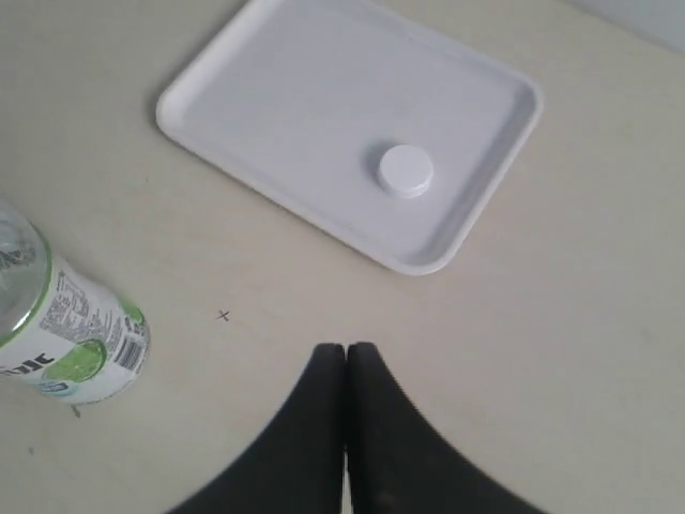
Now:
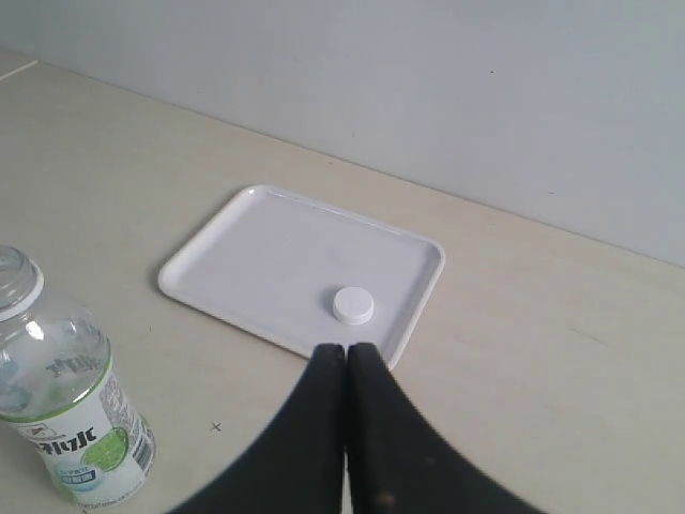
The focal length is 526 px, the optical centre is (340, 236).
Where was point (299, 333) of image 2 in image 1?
[332, 206]
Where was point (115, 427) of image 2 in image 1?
[81, 342]
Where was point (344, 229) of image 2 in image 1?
[404, 56]
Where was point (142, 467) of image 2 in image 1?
[130, 367]
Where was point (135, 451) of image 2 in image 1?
[117, 355]
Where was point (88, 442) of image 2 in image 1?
[43, 365]
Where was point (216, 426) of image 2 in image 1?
[224, 315]
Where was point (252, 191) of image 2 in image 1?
out of view
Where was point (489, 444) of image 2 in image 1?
[558, 376]
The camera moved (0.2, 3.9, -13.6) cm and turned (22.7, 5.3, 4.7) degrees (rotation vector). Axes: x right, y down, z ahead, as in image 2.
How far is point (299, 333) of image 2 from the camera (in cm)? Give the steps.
Match in image 1: (332, 206)
Lens distortion: small
Corrected for the turn = (332, 206) rotated by (-22.7, -5.3, -4.7) degrees = (287, 425)
Parallax in y = 425 - 333 = 92 px
Pixels from centre = 425 - 236 = 189 px
Depth = (focal length * move down - pixels from centre * move ahead) / parallax = (526 * 3.9 - 189 * (-13.6)) / 92 = (2051.4 - (-2570.4)) / 92 = 4621.8 / 92 = 50.2 cm
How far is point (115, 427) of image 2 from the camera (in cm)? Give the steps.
Match in image 1: (81, 342)
Lens distortion: small
Corrected for the turn = (81, 342) rotated by (-22.7, -5.3, -4.7) degrees = (-22, 639)
Parallax in y = 639 - 427 = 212 px
Pixels from centre = 639 - 236 = 403 px
Depth = (focal length * move down - pixels from centre * move ahead) / parallax = (526 * 3.9 - 403 * (-13.6)) / 212 = (2051.4 - (-5480.8)) / 212 = 7532.2 / 212 = 35.5 cm
